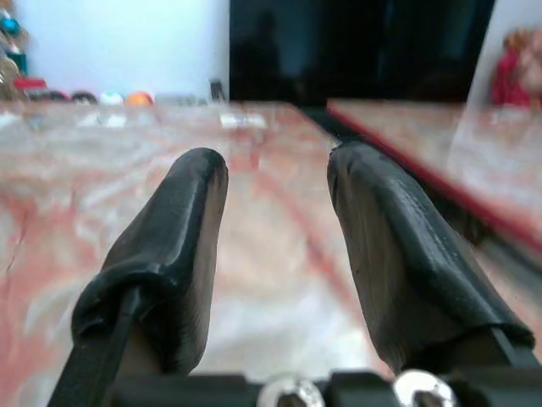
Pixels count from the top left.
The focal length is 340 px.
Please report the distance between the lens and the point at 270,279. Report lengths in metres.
I'd estimate 0.304 m.

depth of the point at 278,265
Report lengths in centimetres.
32.3 cm from the camera.

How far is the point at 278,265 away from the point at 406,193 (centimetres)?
Approximately 26.5 cm.

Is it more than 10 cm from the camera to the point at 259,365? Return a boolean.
true

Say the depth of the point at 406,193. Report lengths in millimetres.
Roughly 67 mm.

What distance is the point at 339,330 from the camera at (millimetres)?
255 mm.

